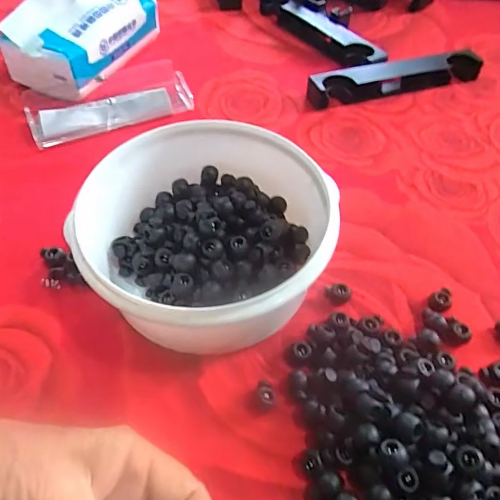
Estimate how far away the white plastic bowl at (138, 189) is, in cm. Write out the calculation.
Endpoints: (63, 236), (339, 236)
Real size ≈ 18.9 cm
Apparent size = 339 − 63 = 276 px
Focal length ≈ 440 px
Depth = focal length × real size / apparent size = 440 × 18.9 / 276 = 30.1 cm
